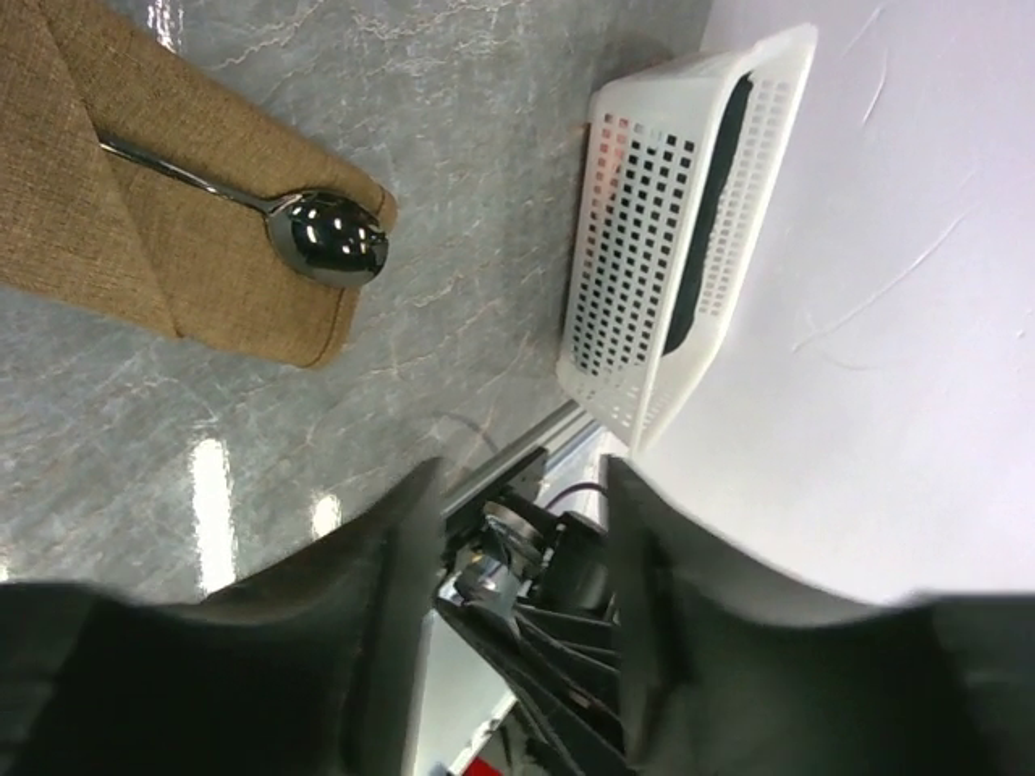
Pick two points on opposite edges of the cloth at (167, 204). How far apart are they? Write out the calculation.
Actual size ≈ 8.1 cm
Edges: (130, 320), (208, 78)
Size in pixels = √((208 − 130)² + (320 − 78)²) = 254 px
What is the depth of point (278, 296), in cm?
26.0
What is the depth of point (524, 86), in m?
0.381
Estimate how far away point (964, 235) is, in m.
0.583
